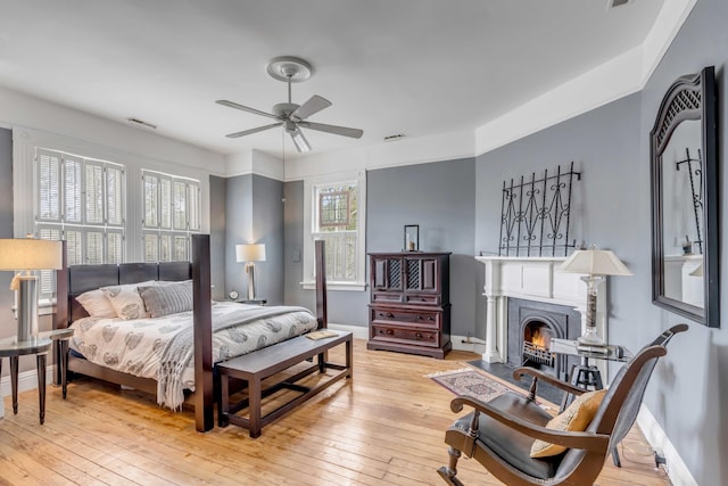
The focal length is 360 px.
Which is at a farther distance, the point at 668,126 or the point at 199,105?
the point at 199,105

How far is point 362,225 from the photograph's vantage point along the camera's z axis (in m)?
5.46

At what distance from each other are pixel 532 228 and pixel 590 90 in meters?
1.39

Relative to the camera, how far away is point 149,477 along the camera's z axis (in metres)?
2.12

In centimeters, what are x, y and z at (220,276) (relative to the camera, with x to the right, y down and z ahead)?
(-225, 52, 563)

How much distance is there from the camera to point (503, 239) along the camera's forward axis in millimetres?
4301

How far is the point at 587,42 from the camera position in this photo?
109 inches

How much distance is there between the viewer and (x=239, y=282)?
18.3 feet

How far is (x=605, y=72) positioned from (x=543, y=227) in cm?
148

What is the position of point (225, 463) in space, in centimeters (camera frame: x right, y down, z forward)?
(-87, 138, 226)

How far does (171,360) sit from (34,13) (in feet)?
8.24

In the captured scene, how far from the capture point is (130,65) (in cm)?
298

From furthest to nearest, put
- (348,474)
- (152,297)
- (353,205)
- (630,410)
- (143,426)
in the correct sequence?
(353,205) > (152,297) > (143,426) > (348,474) > (630,410)

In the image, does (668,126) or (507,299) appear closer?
(668,126)

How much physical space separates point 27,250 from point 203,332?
1.48m

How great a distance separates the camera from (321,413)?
2.96 m

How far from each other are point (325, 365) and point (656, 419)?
2.79m

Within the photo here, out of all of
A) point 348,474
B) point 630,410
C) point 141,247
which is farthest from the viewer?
point 141,247

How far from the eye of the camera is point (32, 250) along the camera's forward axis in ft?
8.95

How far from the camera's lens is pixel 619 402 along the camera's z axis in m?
1.38

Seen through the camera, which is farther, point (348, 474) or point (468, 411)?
point (468, 411)

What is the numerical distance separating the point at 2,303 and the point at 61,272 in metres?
0.50

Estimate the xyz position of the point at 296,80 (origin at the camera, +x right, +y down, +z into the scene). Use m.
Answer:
(-0.61, -1.46, 3.22)
